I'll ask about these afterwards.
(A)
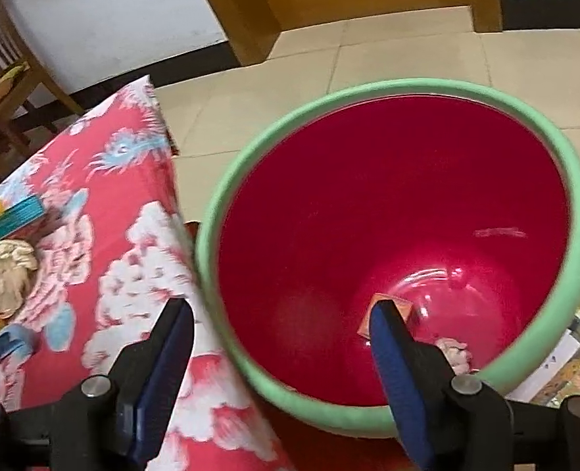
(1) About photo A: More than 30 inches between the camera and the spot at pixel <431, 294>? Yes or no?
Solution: no
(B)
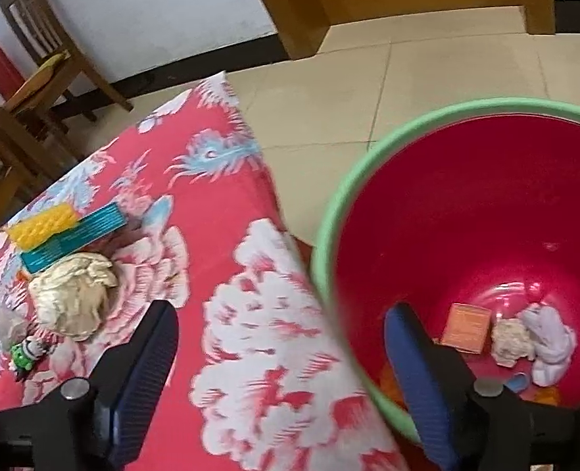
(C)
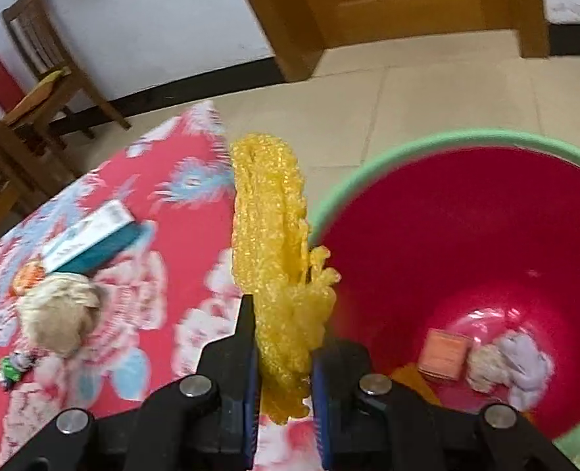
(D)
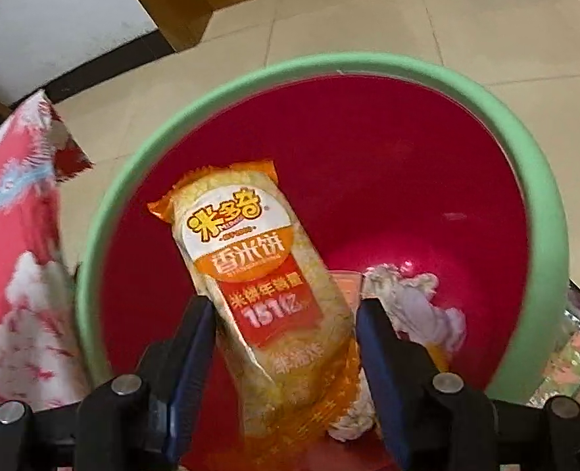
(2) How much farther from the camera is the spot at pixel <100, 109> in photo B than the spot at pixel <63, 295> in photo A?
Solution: 71 inches
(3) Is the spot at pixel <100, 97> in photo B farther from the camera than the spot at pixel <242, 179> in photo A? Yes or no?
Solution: yes
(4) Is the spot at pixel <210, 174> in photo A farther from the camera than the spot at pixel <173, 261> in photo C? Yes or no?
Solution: yes
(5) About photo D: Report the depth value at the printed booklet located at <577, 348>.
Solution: 12 inches
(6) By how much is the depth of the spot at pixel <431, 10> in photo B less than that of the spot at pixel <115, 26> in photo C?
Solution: 8 inches
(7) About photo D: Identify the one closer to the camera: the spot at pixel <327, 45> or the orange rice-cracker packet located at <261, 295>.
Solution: the orange rice-cracker packet located at <261, 295>
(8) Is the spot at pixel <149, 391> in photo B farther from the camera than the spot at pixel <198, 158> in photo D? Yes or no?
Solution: no
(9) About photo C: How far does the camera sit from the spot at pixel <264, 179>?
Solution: 5 inches
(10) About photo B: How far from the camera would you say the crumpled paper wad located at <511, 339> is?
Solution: 14 inches
